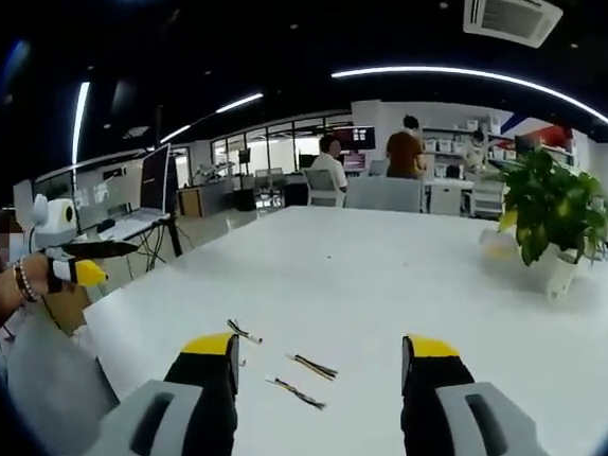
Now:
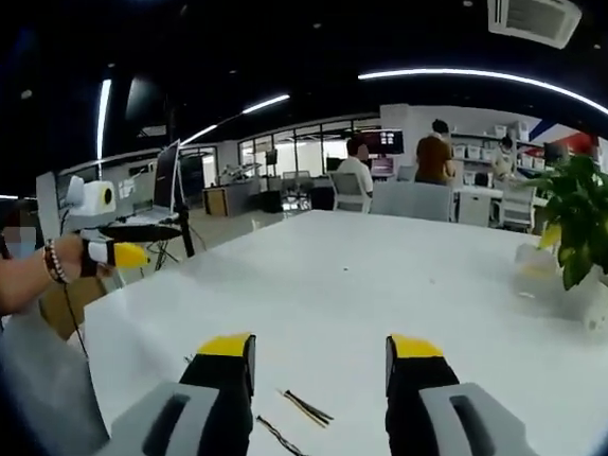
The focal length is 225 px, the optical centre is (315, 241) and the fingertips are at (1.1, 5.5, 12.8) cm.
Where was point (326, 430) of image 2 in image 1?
[334, 382]
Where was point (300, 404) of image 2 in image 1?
[309, 364]
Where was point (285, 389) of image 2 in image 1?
[294, 354]
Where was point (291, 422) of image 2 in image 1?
[304, 379]
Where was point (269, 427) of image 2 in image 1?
[286, 386]
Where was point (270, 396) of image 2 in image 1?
[282, 361]
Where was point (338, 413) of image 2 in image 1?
[341, 368]
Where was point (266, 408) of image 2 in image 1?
[280, 371]
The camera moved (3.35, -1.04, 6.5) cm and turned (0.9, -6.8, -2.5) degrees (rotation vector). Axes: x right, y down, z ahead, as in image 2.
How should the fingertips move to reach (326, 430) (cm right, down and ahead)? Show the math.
Same point in image 1: (334, 382)
Lens distortion: too large to triangulate
Depth ~ 17.7 cm
Right of the camera ~ 1.2 cm
Down from the camera ~ 20.1 cm
Offset = (right, down, depth) - fingertips = (1.2, 20.1, 17.7) - (1.1, 5.5, 12.8) = (0.1, 14.6, 4.9) cm
Between the fingers? no
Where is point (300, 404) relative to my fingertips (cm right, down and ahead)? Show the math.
Same point in image 1: (309, 364)
Lens distortion: too large to triangulate
Depth ~ 21.2 cm
Right of the camera ~ -1.8 cm
Down from the camera ~ 19.0 cm
Offset = (right, down, depth) - fingertips = (-1.8, 19.0, 21.2) - (1.1, 5.5, 12.8) = (-2.9, 13.5, 8.4) cm
Between the fingers? no
